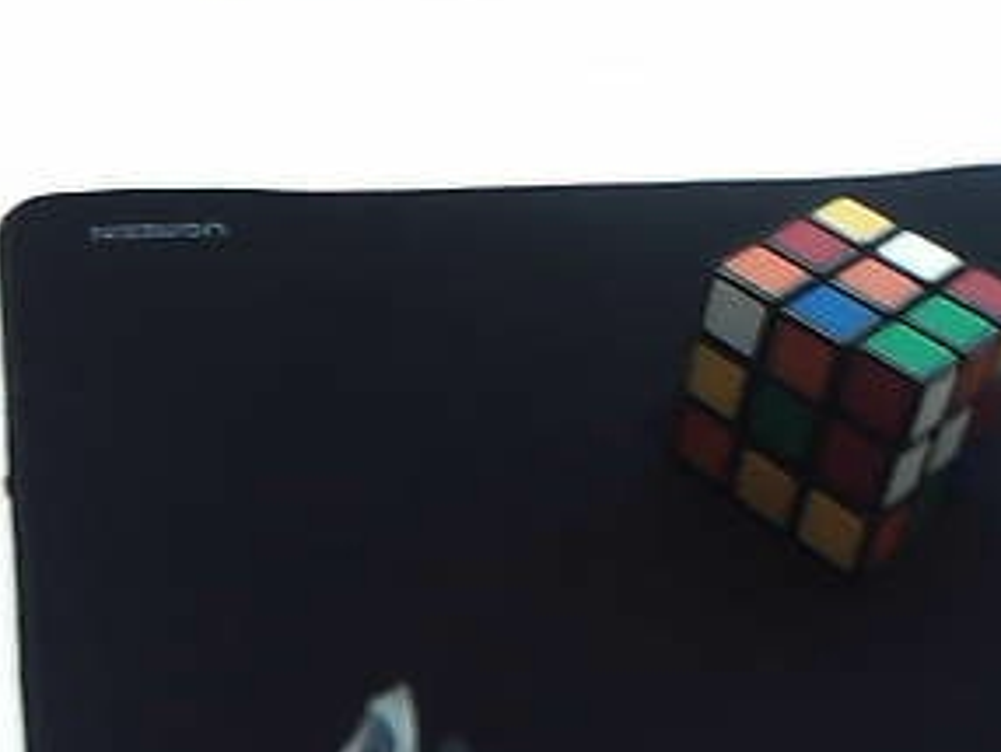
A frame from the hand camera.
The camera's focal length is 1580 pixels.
- With the gripper opened to 200 millimetres, will the cube fit between the fingers?
- Yes.
